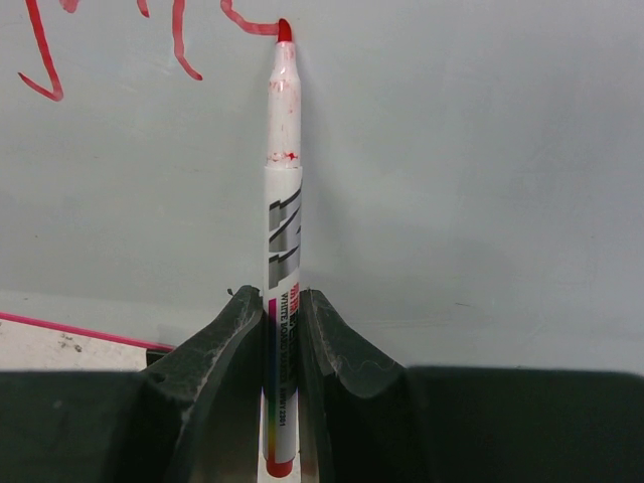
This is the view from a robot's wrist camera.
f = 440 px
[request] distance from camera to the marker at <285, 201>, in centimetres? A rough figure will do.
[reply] 11 centimetres
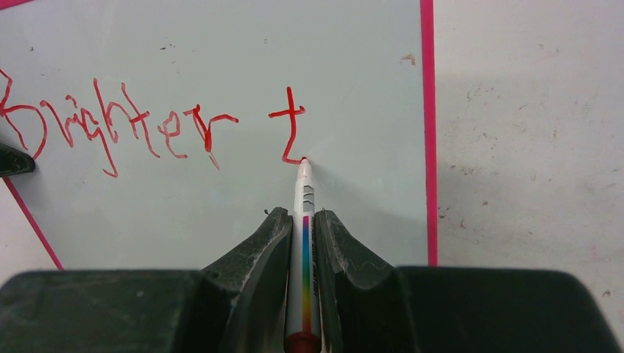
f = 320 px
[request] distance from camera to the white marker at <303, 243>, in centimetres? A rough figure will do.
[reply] 12 centimetres
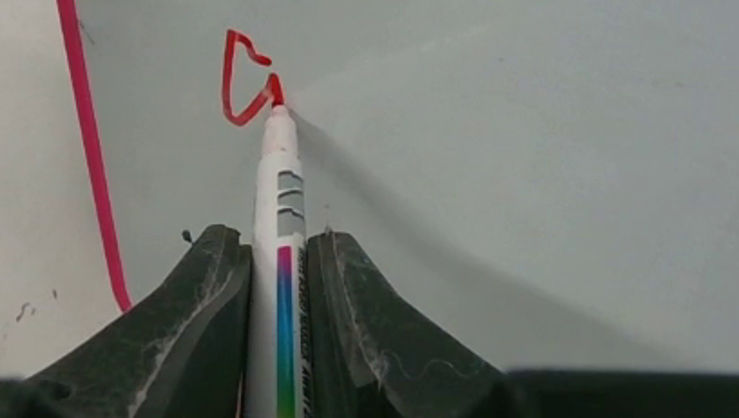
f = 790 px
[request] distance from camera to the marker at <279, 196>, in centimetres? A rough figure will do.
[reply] 16 centimetres
